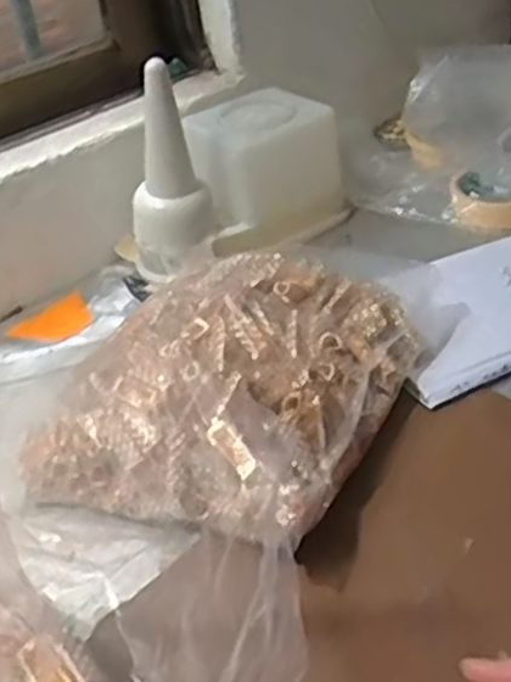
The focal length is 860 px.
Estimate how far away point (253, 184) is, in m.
0.727
